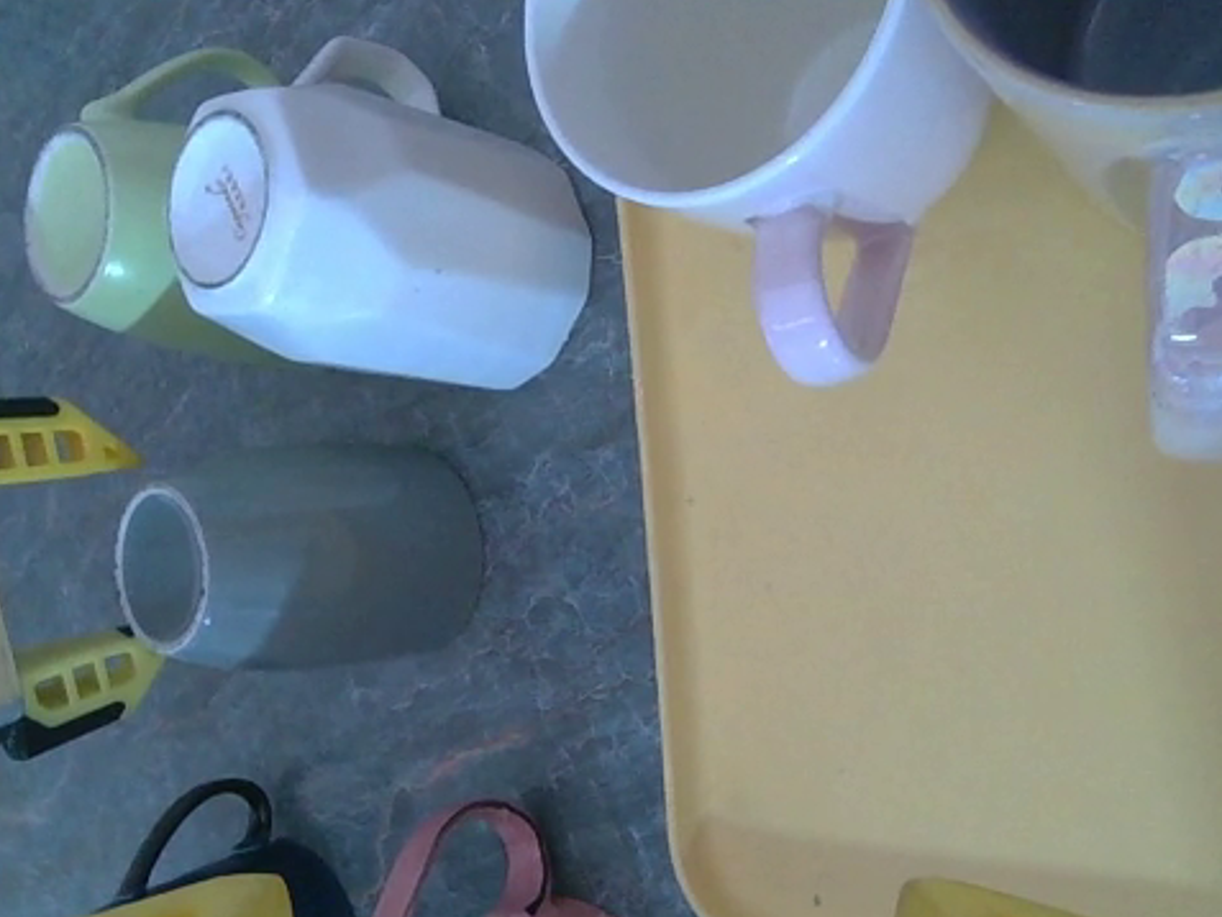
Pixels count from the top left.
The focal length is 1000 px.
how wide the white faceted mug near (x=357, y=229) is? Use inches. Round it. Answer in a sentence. A grasp on the white faceted mug near (x=357, y=229) requires a jaw opening of about 3 inches.
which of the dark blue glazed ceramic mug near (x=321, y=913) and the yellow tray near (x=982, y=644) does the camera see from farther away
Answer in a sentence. Of the dark blue glazed ceramic mug near (x=321, y=913) and the yellow tray near (x=982, y=644), the more distant from the viewpoint is the dark blue glazed ceramic mug.
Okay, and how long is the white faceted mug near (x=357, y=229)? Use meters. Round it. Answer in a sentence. The object referred to as the white faceted mug near (x=357, y=229) is roughly 0.12 meters long.
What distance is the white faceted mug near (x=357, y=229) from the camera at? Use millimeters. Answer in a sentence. The distance from the camera to the white faceted mug near (x=357, y=229) is 257 millimeters.
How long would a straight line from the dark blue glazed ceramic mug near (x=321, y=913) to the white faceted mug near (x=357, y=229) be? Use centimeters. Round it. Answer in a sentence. Measured in 3D, the distance from the dark blue glazed ceramic mug near (x=321, y=913) to the white faceted mug near (x=357, y=229) is 28 centimeters.
